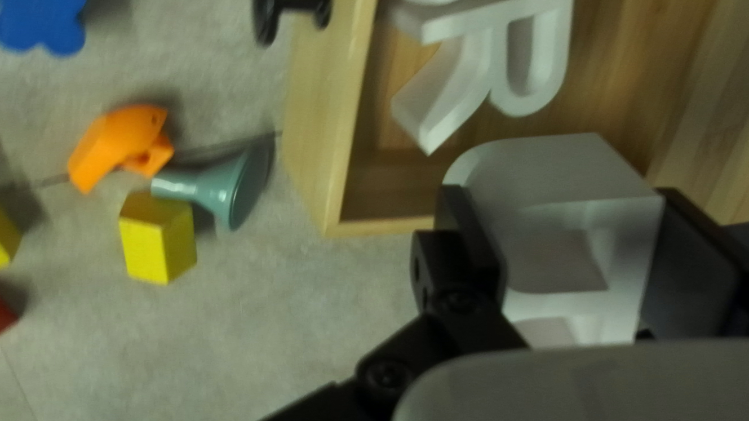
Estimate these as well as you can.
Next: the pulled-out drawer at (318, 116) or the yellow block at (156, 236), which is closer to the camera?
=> Comparing the pulled-out drawer at (318, 116) with the yellow block at (156, 236), the nearer to the camera is the pulled-out drawer.
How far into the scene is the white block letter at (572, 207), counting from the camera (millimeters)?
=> The z-distance from the camera to the white block letter at (572, 207) is 145 mm.
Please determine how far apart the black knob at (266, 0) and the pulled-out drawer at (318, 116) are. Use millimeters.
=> As the crow flies, the black knob at (266, 0) to the pulled-out drawer at (318, 116) is 47 mm.
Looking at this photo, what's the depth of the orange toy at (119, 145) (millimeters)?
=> Looking through the camera, the orange toy at (119, 145) is about 309 mm away.
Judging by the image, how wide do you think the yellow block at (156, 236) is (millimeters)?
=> The estimated width of the yellow block at (156, 236) is 40 mm.
